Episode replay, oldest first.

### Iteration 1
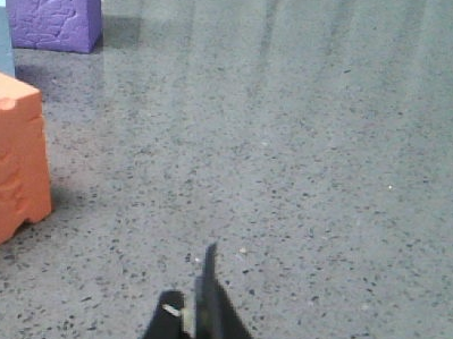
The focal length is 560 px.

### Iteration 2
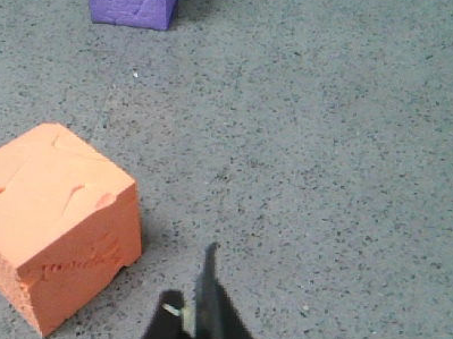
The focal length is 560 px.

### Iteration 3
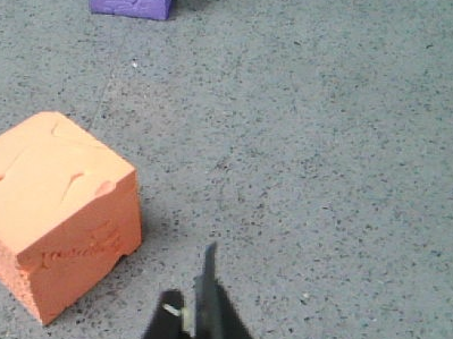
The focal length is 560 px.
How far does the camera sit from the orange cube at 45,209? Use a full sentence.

The orange cube at 45,209 lies at roughly 8.8 inches from the camera.

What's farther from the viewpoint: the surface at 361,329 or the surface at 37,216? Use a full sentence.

Of the surface at 361,329 and the surface at 37,216, the more remote from the camera is the surface at 361,329.

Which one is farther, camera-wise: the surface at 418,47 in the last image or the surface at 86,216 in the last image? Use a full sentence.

Of the surface at 418,47 in the last image and the surface at 86,216 in the last image, the one sitting further away is the surface at 418,47 in the last image.

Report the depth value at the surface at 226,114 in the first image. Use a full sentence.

The surface at 226,114 in the first image lies at roughly 13.6 inches from the camera.

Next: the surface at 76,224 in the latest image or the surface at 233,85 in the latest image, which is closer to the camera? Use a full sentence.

Between the surface at 76,224 in the latest image and the surface at 233,85 in the latest image, the one more in the foreground is the surface at 76,224 in the latest image.

